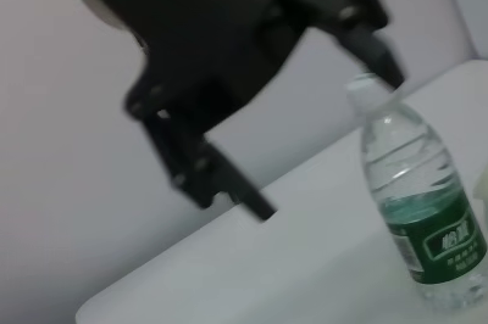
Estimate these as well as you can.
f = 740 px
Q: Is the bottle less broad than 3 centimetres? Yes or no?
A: No
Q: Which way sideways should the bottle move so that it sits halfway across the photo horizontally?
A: left
